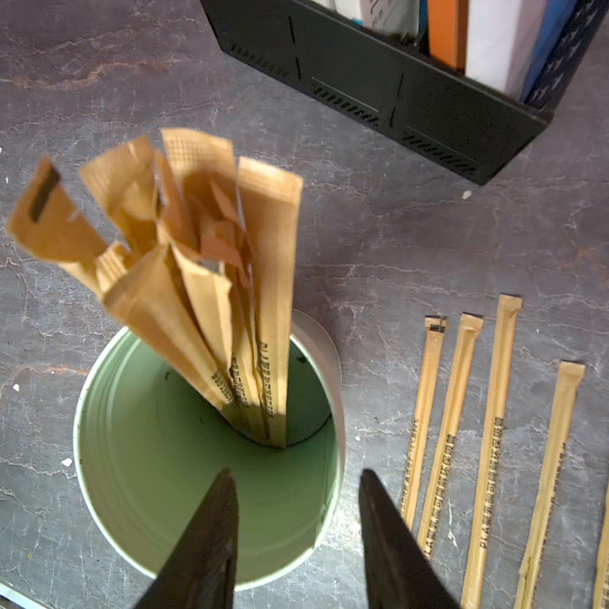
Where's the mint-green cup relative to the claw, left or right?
Left, I think.
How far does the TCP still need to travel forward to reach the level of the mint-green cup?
Roughly 5.8 cm ahead of the tips.
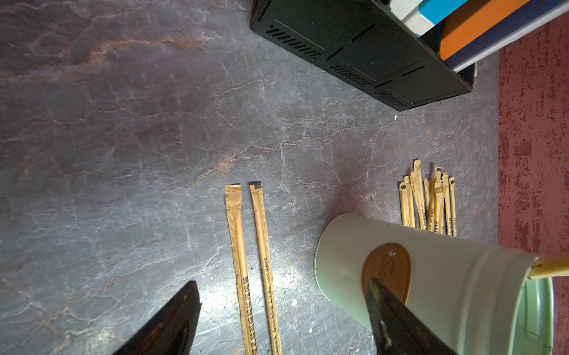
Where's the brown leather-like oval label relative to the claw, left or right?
Right, I think.
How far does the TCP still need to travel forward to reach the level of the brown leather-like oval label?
Roughly 5.6 cm ahead of the tips.
